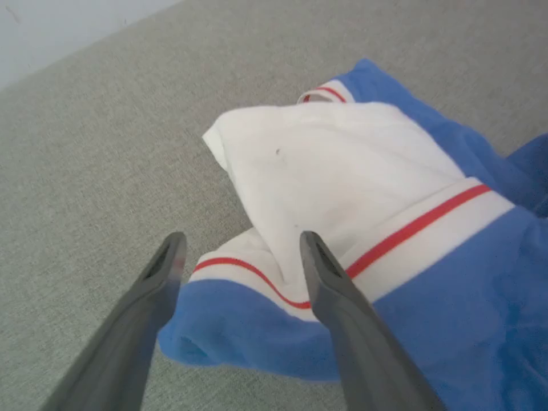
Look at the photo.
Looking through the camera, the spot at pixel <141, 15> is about 0.385 meters away.
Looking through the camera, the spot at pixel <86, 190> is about 0.174 meters away.
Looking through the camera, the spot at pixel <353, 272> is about 0.105 meters away.
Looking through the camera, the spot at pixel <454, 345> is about 0.097 meters away.
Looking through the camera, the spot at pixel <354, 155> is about 0.129 meters away.
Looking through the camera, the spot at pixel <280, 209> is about 0.132 meters away.
